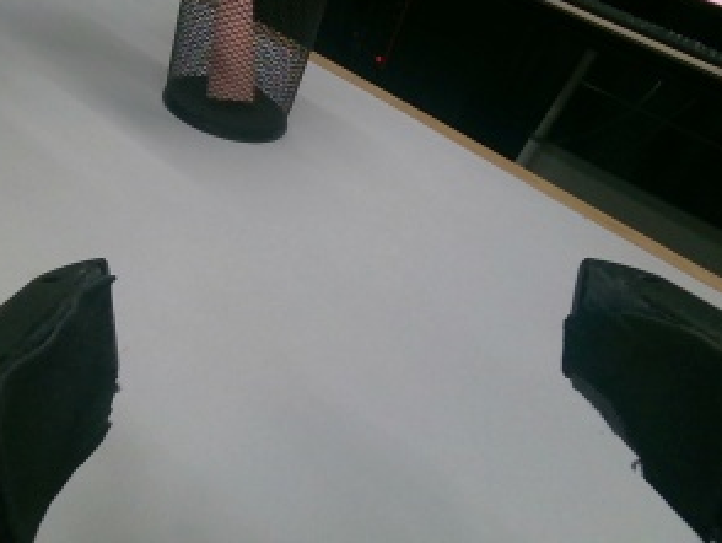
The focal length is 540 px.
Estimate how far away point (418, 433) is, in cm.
18.8
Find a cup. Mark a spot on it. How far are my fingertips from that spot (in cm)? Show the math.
Where the fingertips would meet: pixel (338, 279), depth: about 11.2 cm
Cup: pixel (239, 47), depth: about 29.5 cm
Forward = object depth - fingertip depth = 29.5 - 11.2 = 18.3 cm
Right of the fingertips: about -4.0 cm
Down from the fingertips: about -11.7 cm
Straight-line distance = sqrt(forward^2 + right^2 + down^2) = sqrt(18.3^2 + (-4.0)^2 + (-11.7)^2) = 22.1 cm
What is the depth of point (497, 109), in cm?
167.6
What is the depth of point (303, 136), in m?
0.362
